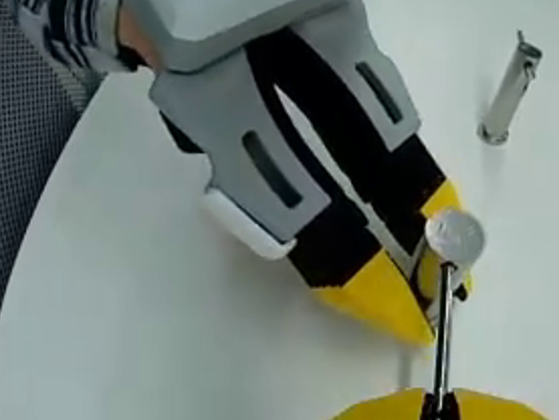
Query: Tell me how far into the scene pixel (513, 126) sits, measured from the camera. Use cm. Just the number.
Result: 22.5
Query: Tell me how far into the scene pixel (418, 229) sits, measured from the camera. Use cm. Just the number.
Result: 15.3
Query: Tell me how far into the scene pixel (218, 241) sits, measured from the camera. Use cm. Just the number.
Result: 20.1
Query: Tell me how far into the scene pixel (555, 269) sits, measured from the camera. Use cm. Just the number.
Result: 17.4
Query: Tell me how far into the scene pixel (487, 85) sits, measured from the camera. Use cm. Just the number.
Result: 24.5
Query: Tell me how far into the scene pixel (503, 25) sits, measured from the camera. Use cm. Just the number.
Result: 28.5
